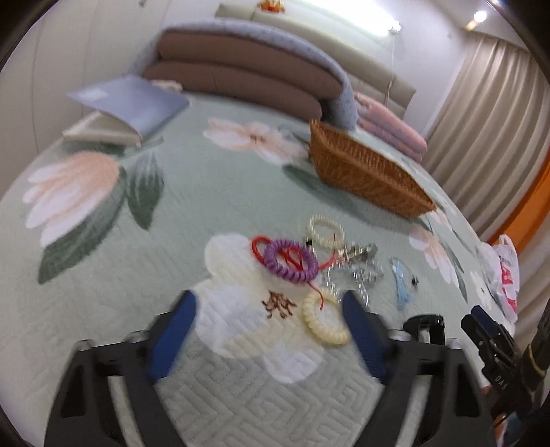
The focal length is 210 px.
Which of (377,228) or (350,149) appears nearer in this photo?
(377,228)

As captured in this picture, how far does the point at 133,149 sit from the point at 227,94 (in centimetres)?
46.2

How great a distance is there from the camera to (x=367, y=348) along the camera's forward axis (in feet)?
0.24

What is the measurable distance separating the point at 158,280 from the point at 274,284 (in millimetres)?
96

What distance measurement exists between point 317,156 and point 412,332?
298 mm

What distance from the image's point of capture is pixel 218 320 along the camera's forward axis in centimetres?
14.1

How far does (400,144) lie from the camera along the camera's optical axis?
1204mm

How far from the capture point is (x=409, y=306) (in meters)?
0.21

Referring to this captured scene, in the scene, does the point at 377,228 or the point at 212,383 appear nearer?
the point at 212,383

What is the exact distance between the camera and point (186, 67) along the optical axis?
465 millimetres

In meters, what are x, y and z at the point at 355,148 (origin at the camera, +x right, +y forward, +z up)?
(0.196, 0.436, 0.202)

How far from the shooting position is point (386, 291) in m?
0.22

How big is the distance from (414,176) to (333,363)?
3.325ft

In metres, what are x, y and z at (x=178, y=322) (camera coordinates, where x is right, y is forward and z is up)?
(-0.042, 0.084, -0.039)

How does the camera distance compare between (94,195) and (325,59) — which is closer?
(94,195)

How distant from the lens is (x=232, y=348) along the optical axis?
13.1 cm

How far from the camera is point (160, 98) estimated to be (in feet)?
1.10
